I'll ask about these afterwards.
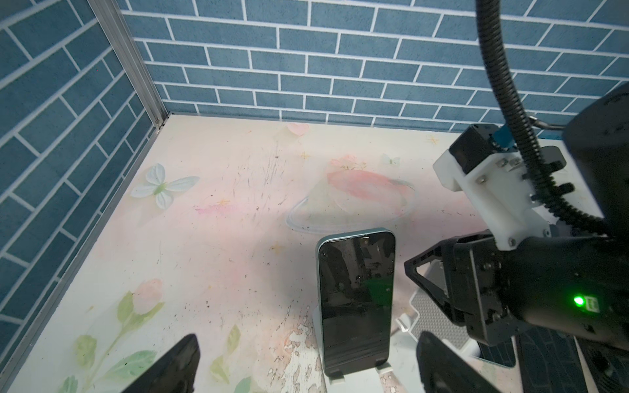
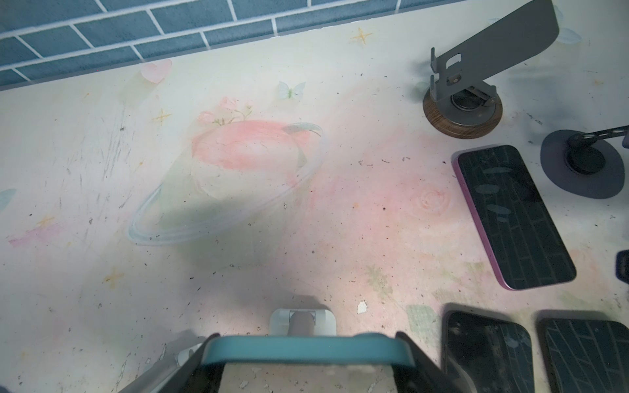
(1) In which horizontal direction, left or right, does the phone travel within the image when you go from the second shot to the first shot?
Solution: left
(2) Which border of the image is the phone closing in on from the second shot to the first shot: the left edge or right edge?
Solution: left edge
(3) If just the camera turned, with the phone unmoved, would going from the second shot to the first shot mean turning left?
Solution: no
